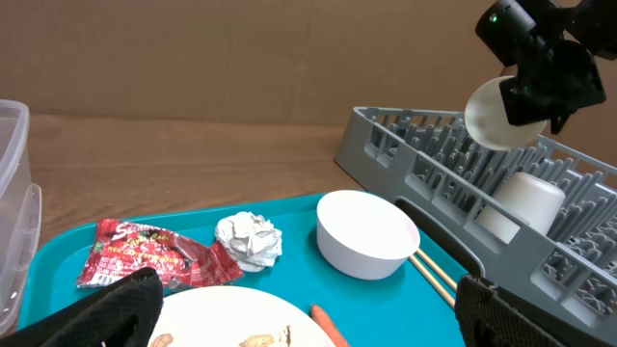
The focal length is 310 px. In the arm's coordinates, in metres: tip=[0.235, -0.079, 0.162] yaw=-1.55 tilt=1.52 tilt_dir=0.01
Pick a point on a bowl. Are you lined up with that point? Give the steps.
Bowl: pixel (367, 231)
Spot straight below the gripper: below the image
Gap right in the image ≈ 0.100 m
Gap up in the image ≈ 0.213 m
Image right, in the arm's axes = (cos(yaw), sin(yaw)) = (cos(-1.55), sin(-1.55)) = (0.021, -1.000)
Image up, in the arm's axes = (-sin(yaw), cos(yaw)) = (1.000, 0.021)
Move = gap right × image right + gap up × image up = 0.100 × (0.021, -1.000) + 0.213 × (1.000, 0.021) = (0.215, -0.096) m
New position = tip + move = (0.235, -0.079) + (0.215, -0.096) = (0.450, -0.175) m
Length of the move = √(0.215² + (-0.096)²) = 0.235 m
Lined up (within 0.02 m)? 0.235 ≥ 0.02, so no
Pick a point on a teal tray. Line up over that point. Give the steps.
Teal tray: pixel (390, 311)
Spot straight below the gripper: below the image
Gap right in the image ≈ 0.126 m
Gap up in the image ≈ 0.139 m
Image right, in the arm's axes = (cos(yaw), sin(yaw)) = (cos(-1.55), sin(-1.55)) = (0.021, -1.000)
Image up, in the arm's axes = (-sin(yaw), cos(yaw)) = (1.000, 0.021)
Move = gap right × image right + gap up × image up = 0.126 × (0.021, -1.000) + 0.139 × (1.000, 0.021) = (0.142, -0.123) m
New position = tip + move = (0.235, -0.079) + (0.142, -0.123) = (0.377, -0.202) m
Length of the move = √(0.142² + (-0.123)²) = 0.188 m
Lined up to begin with (within 0.02 m)? 0.188 ≥ 0.02, so no
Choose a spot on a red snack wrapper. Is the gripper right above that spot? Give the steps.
Red snack wrapper: pixel (133, 246)
Spot straight below the gripper: below the image
Gap right in the image ≈ -0.126 m
Gap up in the image ≈ 0.145 m
Image right, in the arm's axes = (cos(yaw), sin(yaw)) = (cos(-1.55), sin(-1.55)) = (0.021, -1.000)
Image up, in the arm's axes = (-sin(yaw), cos(yaw)) = (1.000, 0.021)
Move = gap right × image right + gap up × image up = -0.126 × (0.021, -1.000) + 0.145 × (1.000, 0.021) = (0.142, 0.129) m
New position = tip + move = (0.235, -0.079) + (0.142, 0.129) = (0.377, 0.050) m
Length of the move = √(0.142² + 0.129²) = 0.192 m
Lined up (within 0.02 m)? 0.192 ≥ 0.02, so no
